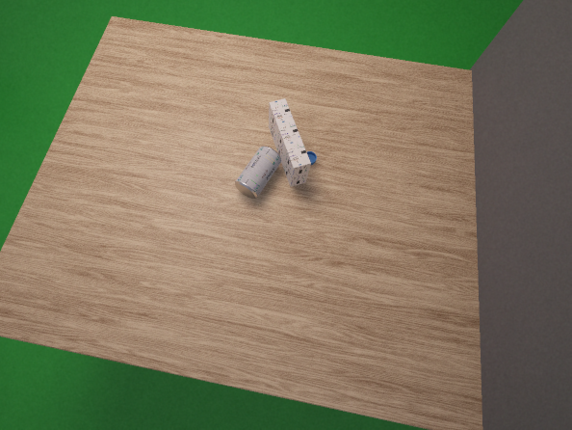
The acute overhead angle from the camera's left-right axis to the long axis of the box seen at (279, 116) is 72 deg.
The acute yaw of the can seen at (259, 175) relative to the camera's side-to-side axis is 59 deg.
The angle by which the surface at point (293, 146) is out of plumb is 90 deg.
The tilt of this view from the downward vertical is 19 deg.
